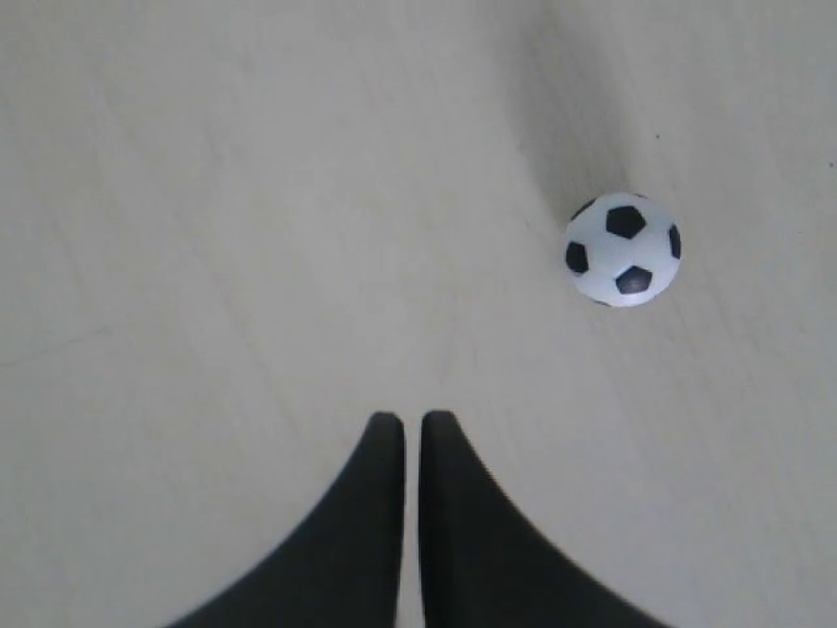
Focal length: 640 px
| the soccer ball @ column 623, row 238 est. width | 0.03 meters |
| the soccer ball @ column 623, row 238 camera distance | 0.18 meters |
